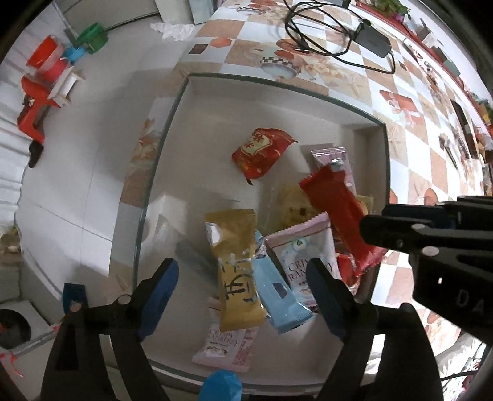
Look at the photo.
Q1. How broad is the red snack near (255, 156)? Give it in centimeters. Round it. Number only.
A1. 3

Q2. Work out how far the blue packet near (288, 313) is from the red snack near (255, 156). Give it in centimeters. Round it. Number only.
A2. 13

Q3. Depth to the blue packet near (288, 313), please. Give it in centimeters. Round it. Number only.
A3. 15

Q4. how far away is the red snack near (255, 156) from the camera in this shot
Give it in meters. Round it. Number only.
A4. 0.14

